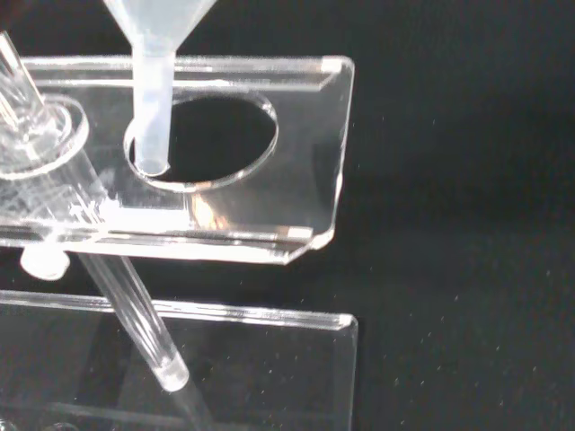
Quick one: depth of the funnel stem at x=151, y=100 in mm?
About 164 millimeters from the camera.
distance from camera to the spot at pixel x=397, y=57 in mm?
That's 506 millimeters.
Tell me if the spot at pixel x=451, y=54 is beyond 360 millimeters from the camera. Return a boolean.
True
Tell me how far it is between the funnel stem at x=151, y=100 and the spot at pixel x=451, y=54. Report lengths in mm.
About 402 millimeters apart.
Give me the range from the camera to the spot at pixel x=68, y=321. Report lengths in mm.
The spot at pixel x=68, y=321 sits about 348 millimeters away.
camera to the spot at pixel x=112, y=167 distance pls
Report lengths in mm.
162 millimeters or so.
